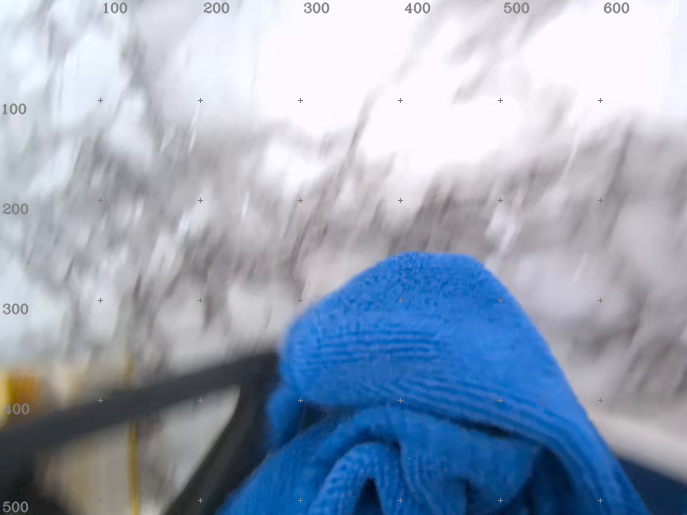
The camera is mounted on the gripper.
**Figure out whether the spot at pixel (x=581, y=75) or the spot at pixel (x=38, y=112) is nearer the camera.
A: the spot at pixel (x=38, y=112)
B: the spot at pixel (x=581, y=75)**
B

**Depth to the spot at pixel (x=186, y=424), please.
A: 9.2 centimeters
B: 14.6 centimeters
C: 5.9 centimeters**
B

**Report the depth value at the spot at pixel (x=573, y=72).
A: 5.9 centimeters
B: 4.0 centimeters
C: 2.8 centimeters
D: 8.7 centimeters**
D

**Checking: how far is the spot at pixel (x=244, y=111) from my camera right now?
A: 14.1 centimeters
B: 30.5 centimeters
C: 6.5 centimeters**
A

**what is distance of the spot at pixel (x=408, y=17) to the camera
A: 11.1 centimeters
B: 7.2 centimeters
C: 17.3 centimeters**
A

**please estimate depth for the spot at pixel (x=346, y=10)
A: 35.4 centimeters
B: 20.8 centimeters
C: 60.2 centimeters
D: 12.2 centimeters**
D

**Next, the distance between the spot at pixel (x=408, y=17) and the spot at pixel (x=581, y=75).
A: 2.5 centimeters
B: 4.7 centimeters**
B

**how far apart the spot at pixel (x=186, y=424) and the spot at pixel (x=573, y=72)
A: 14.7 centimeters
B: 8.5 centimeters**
A

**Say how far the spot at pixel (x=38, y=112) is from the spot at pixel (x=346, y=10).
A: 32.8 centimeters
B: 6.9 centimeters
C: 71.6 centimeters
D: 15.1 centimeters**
D

